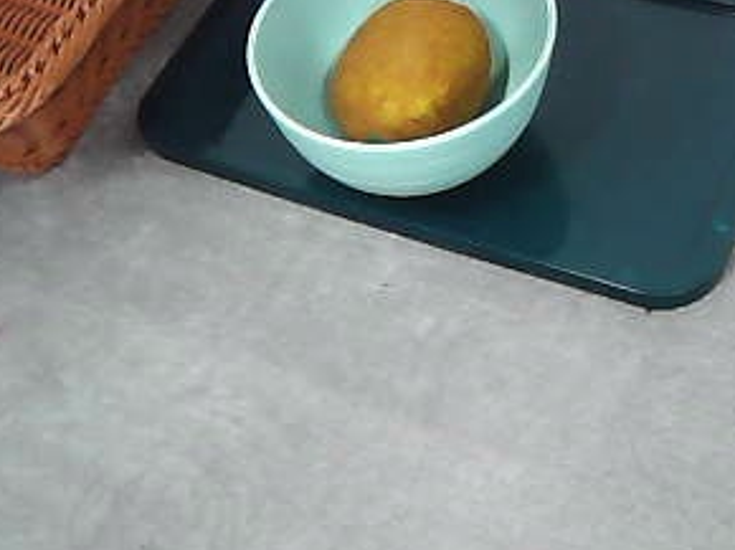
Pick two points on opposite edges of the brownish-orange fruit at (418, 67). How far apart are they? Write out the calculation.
Physical size: about 6.3 cm
Edge pixels: (333, 73), (493, 63)
Apparent size = sqrt((493 - 333)^2 + (73 - 63)^2) = 160 px
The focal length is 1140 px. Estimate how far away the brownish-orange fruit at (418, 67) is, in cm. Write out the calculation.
Distance from the camera = focal length * physical size / apparent size = 1140 * 6.3 / 160 = 44.9 cm
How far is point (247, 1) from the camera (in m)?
0.541
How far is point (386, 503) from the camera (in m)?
0.408
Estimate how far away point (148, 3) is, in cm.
51.5
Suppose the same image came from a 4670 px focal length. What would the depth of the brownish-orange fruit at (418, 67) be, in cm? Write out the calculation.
Distance from the camera = focal length * physical size / apparent size = 4670 * 6.3 / 160 = 183.9 cm
